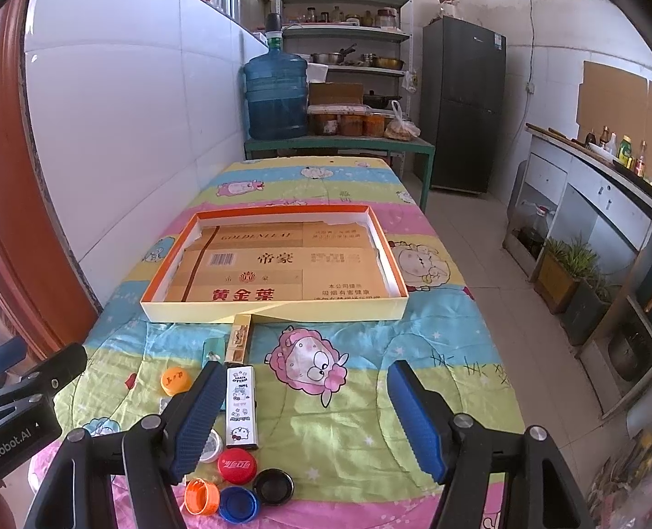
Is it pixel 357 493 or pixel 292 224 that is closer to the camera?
pixel 357 493

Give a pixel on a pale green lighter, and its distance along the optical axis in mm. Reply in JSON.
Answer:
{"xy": [212, 350], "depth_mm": 249}

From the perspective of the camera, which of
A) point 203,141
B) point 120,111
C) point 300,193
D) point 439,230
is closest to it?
point 120,111

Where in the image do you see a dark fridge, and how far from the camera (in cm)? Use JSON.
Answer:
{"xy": [464, 100], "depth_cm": 166.5}

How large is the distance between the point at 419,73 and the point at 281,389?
2.380m

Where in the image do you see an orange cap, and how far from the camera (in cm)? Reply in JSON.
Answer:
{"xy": [175, 379], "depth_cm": 21.8}

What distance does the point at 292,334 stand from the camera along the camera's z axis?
27.7 cm

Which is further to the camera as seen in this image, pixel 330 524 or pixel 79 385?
pixel 79 385

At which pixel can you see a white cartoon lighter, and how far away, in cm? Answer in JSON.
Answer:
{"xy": [241, 406], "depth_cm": 20.3}

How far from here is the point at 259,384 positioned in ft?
0.757

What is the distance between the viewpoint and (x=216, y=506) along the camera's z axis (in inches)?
5.09

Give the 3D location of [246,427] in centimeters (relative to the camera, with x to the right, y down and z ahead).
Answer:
(-6.2, 12.8, 18.7)

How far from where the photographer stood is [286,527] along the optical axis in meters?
0.129

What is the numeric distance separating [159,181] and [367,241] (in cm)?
40.6

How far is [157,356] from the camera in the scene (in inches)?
9.70

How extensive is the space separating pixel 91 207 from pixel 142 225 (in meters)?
0.132

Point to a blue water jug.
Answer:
(275, 96)

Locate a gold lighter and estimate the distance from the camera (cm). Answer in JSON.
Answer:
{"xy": [237, 337], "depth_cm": 25.6}

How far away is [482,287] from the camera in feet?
3.841

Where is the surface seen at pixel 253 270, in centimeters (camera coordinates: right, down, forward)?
(-9.5, 0.8, 35.9)

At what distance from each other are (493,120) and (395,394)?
2.434 metres

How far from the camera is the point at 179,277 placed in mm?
346

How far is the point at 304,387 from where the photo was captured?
23.1 cm
